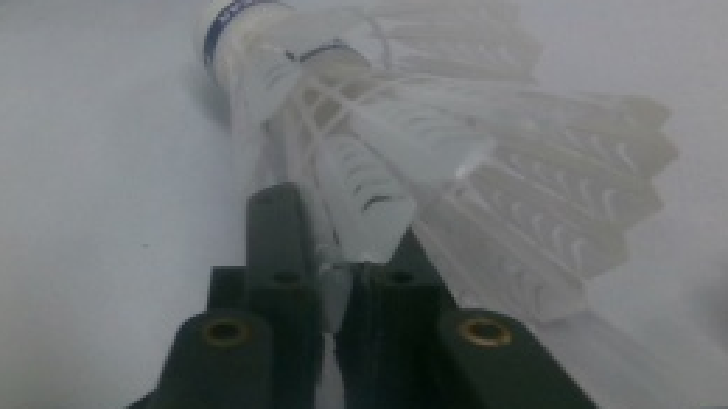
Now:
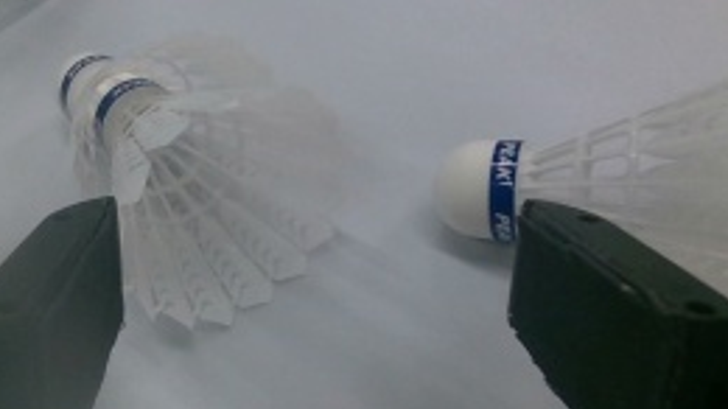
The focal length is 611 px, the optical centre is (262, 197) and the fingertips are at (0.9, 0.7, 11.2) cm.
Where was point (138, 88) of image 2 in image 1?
[327, 51]
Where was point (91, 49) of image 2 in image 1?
out of view
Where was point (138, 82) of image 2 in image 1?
[329, 44]
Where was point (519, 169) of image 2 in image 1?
out of view
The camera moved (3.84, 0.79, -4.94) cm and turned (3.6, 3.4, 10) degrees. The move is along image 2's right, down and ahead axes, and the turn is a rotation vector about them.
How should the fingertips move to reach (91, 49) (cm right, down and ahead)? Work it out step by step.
Match in image 1: out of view, so can't triangulate
Estimated depth ~ 24.2 cm
Right of the camera = (x - centre x) * depth / focal length = (91 - 262) * 24.2 / 611 = -6.8 cm
Down from the camera = (y - centre y) * depth / focal length = (49 - 197) * 24.2 / 611 = -5.9 cm
From the fingertips = (right, down, depth) - fingertips = (-6.8, -5.9, 24.2) - (0.9, 0.7, 11.2) = (-7.7, -6.6, 13.0) cm
Between the fingers? no
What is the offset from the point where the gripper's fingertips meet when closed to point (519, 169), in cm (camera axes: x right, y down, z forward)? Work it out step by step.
Match in image 1: out of view, so can't triangulate
Estimated depth ~ 14.5 cm
Right of the camera = (x - centre x) * depth / focal length = (519 - 262) * 14.5 / 611 = 6.1 cm
Down from the camera = (y - centre y) * depth / focal length = (169 - 197) * 14.5 / 611 = -0.7 cm
From the fingertips = (right, down, depth) - fingertips = (6.1, -0.7, 14.5) - (0.9, 0.7, 11.2) = (5.2, -1.4, 3.3) cm
Between the fingers? no
